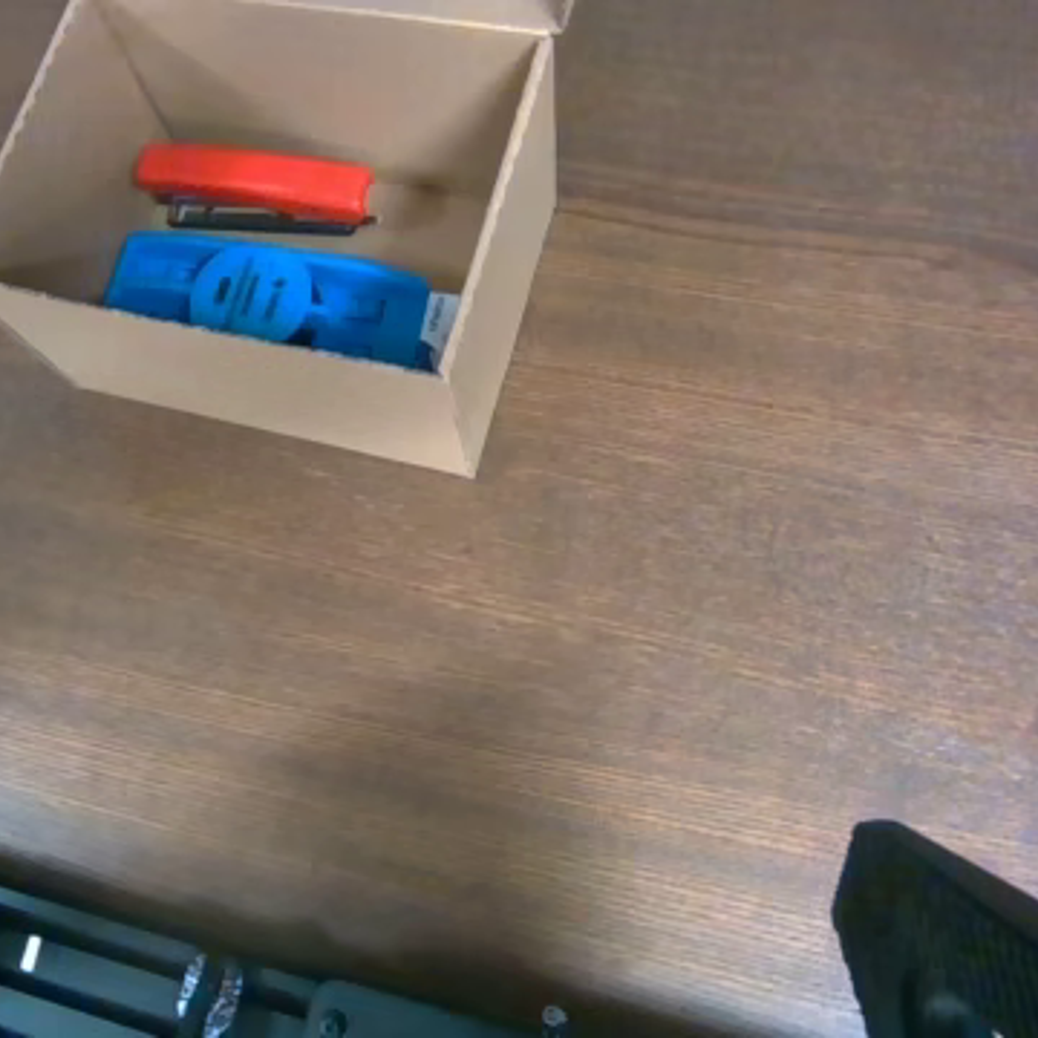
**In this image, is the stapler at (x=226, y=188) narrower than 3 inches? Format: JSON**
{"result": true}

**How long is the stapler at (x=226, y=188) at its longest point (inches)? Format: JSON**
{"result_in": 4.1}

